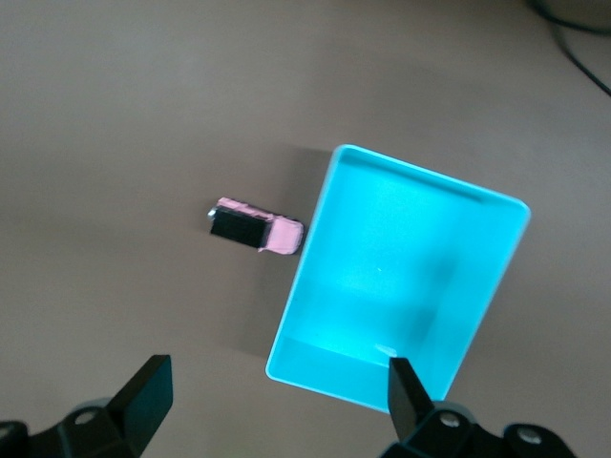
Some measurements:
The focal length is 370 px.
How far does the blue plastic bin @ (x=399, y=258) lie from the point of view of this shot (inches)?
22.0 in.

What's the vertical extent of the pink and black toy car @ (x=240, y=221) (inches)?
1.9 in.

